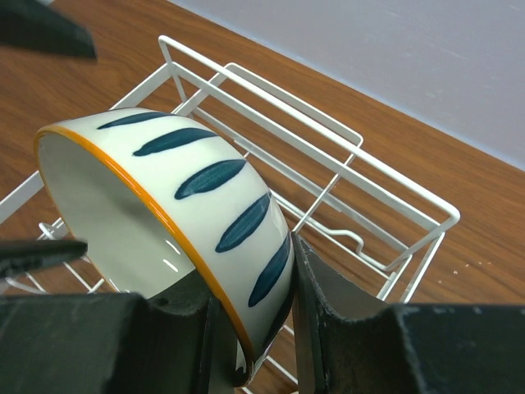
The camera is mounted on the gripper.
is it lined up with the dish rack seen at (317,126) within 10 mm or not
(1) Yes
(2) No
(2) No
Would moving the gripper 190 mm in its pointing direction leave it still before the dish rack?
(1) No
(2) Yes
(1) No
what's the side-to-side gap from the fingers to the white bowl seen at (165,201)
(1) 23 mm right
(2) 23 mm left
(2) 23 mm left
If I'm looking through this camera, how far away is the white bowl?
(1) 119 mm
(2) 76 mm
(2) 76 mm
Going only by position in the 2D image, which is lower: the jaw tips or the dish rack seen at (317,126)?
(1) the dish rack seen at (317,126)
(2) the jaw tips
(2) the jaw tips
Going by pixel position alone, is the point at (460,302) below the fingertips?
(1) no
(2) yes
(2) yes
